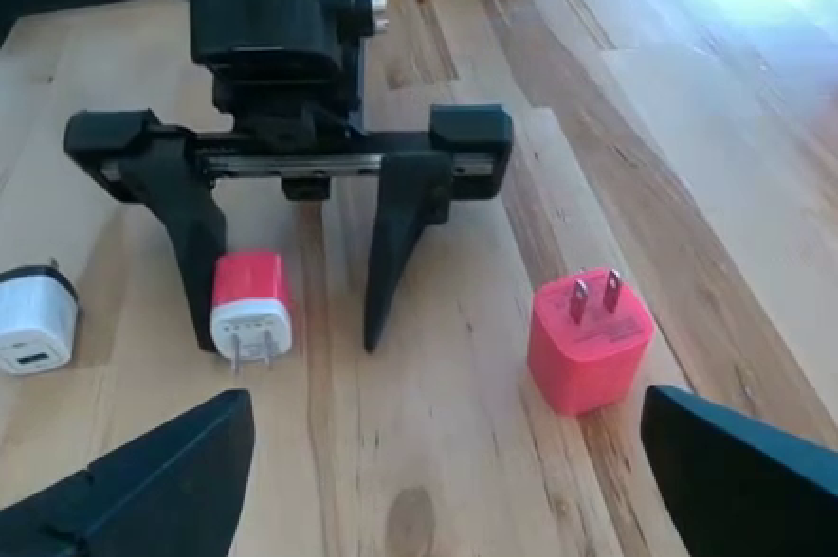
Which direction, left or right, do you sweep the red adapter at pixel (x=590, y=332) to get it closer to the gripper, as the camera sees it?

Left.

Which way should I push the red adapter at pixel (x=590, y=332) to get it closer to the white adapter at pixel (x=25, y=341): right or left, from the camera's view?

Left.

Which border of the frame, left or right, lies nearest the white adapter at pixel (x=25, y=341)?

Left.

